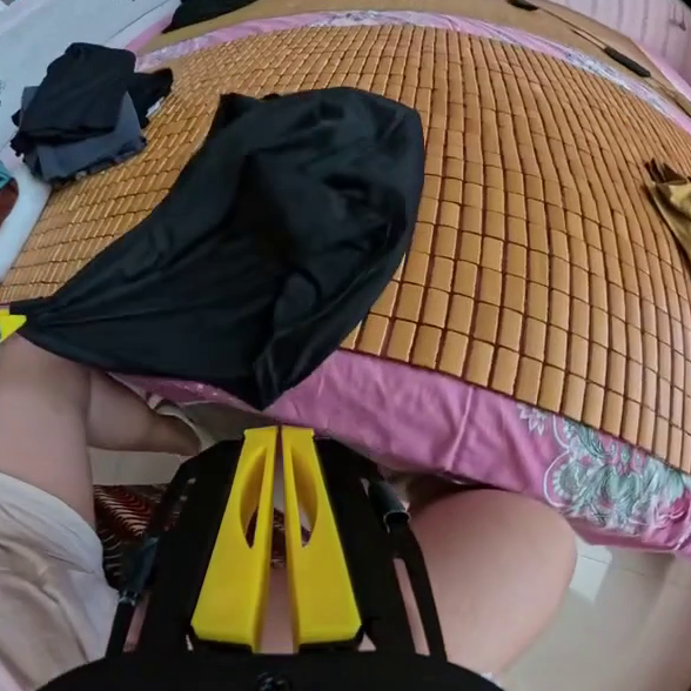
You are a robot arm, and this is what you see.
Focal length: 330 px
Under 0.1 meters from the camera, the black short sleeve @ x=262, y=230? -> nope
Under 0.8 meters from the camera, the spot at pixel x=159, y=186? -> yep
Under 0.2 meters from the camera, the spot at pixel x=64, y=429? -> nope
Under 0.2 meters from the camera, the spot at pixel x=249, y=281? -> nope
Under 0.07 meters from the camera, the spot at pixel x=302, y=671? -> yep
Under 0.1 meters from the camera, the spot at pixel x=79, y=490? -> nope
